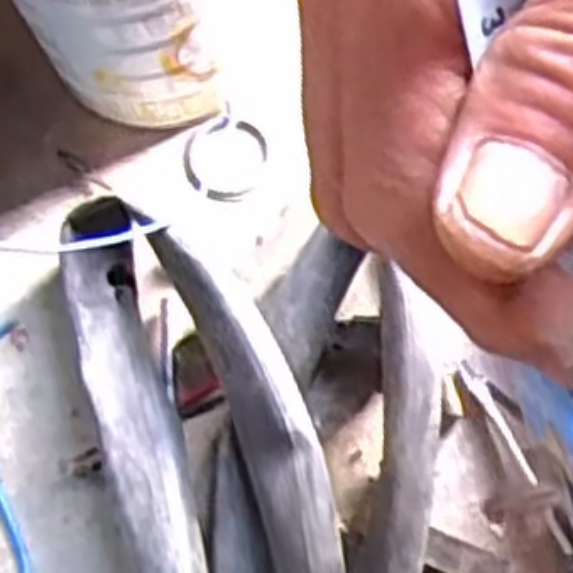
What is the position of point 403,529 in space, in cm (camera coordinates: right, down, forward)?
(4.9, 10.0, 48.2)

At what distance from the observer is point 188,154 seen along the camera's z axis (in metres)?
0.591

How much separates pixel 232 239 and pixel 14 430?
13.8 cm

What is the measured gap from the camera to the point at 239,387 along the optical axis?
503mm

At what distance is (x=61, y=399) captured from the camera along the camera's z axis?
1.864 feet

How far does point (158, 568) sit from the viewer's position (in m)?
0.491

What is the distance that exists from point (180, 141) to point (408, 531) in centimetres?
23.5

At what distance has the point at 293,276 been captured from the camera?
527 mm

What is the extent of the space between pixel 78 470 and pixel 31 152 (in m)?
0.164

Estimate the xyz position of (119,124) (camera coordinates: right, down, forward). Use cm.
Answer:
(-8.9, -8.6, 59.7)

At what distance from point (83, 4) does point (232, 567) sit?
0.805 feet

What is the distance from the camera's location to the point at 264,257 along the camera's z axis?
0.554 m

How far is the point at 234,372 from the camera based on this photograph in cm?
50.4

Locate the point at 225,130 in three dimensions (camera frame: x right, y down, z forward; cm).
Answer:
(-3.2, -8.2, 59.5)

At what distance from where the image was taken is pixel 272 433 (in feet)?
1.621

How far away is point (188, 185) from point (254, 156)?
37 mm

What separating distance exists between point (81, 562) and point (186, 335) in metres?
0.111

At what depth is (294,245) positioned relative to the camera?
1.820ft
